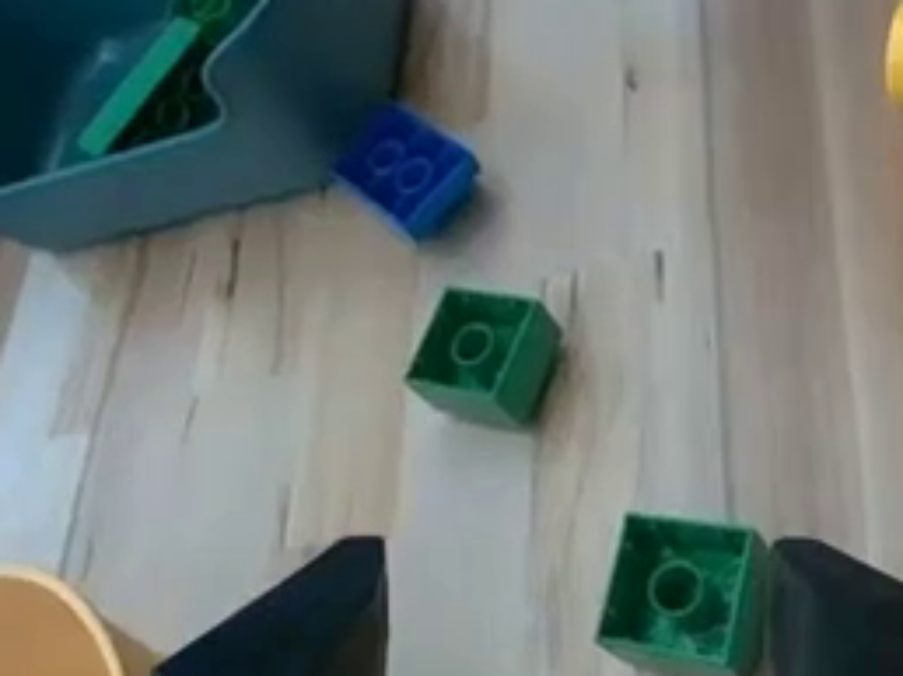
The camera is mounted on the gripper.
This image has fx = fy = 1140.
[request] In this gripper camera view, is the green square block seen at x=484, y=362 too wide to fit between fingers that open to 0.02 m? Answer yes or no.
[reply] Yes
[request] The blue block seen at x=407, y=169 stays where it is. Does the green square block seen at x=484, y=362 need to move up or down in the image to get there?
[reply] Up
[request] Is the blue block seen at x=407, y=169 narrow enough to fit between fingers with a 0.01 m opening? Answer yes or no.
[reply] No
